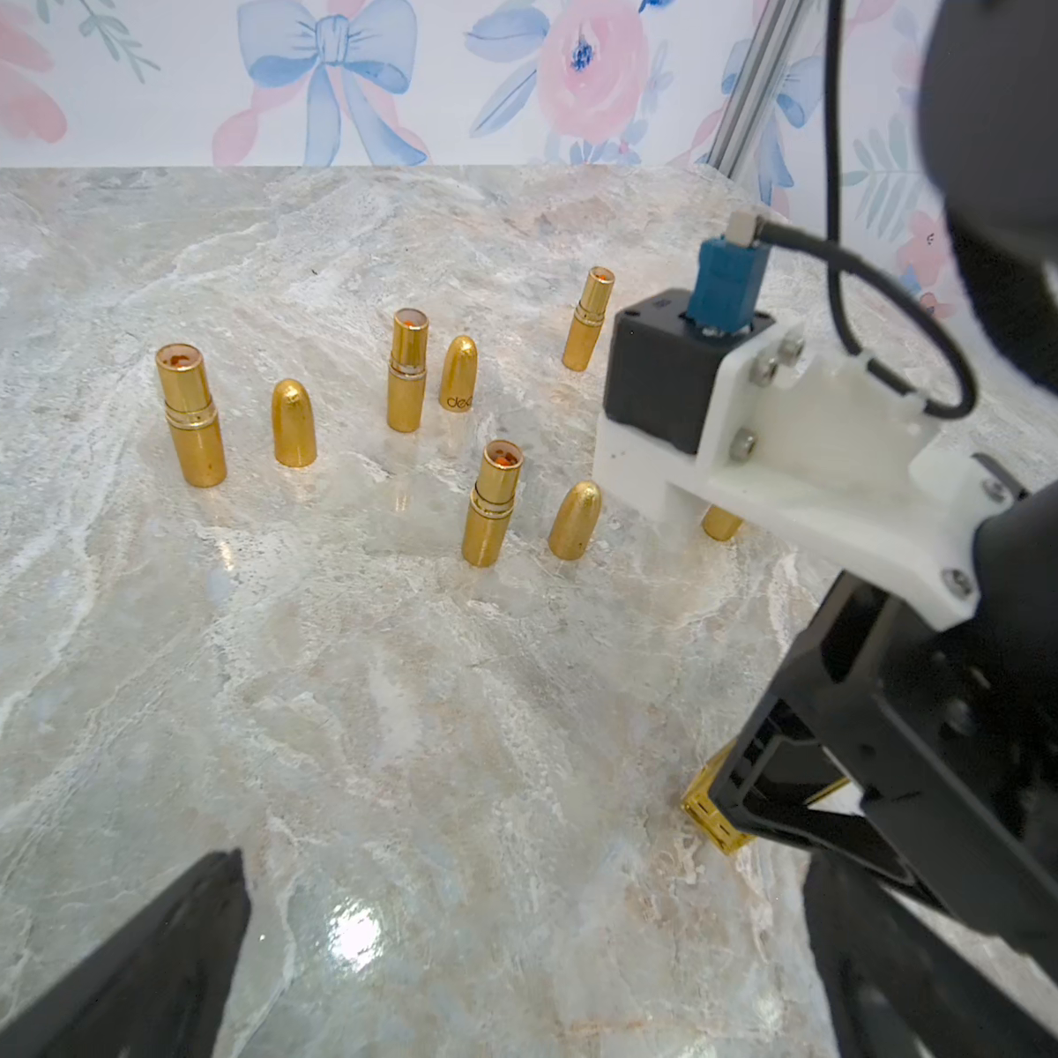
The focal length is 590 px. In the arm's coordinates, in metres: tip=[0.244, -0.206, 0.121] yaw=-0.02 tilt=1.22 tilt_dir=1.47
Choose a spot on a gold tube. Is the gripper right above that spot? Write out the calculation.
Gold tube: pixel (195, 424)
Spot straight below the gripper: (446, 987)
Offset right in the image: about -0.123 m
Offset up in the image: about 0.171 m
Image right, in the arm's axes = (cos(yaw), sin(yaw)) = (cos(-0.02), sin(-0.02)) = (1.000, -0.020)
Image up, in the arm's axes = (-sin(yaw), cos(yaw)) = (0.020, 1.000)
Move = offset right * image right + offset up * image up = -0.123 * (1.000, -0.020) + 0.171 * (0.020, 1.000) = (-0.120, 0.173) m
New position = tip + move = (0.244, -0.206) + (-0.120, 0.173) = (0.124, -0.033) m
Length of the move = sqrt((-0.120)^2 + 0.173^2) = 0.211 m
Lined up (within 0.02 m)? 0.211 >= 0.02, so no
